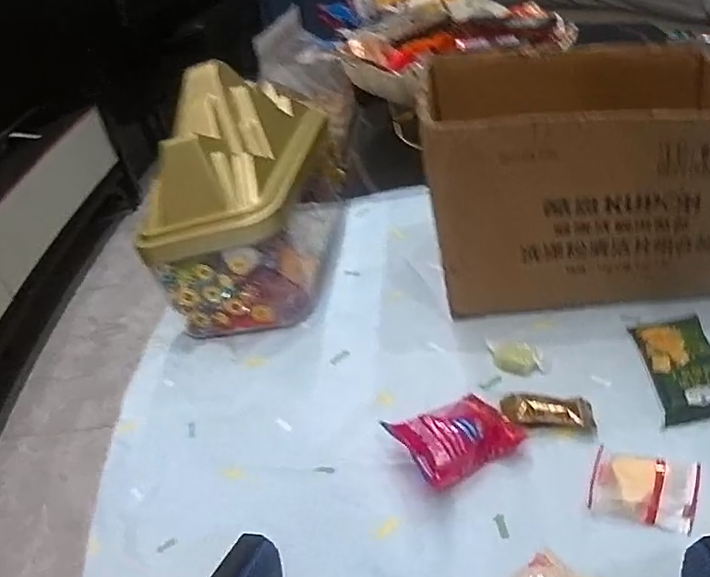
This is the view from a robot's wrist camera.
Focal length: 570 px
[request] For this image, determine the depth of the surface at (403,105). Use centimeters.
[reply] About 60.9 cm
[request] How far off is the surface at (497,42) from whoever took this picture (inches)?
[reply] About 22.1 in
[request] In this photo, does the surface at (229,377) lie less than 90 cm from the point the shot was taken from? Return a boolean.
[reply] True
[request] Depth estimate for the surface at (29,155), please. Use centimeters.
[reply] About 138.3 cm
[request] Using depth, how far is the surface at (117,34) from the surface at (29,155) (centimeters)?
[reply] About 43.7 cm
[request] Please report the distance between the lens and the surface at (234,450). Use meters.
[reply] About 0.355 m
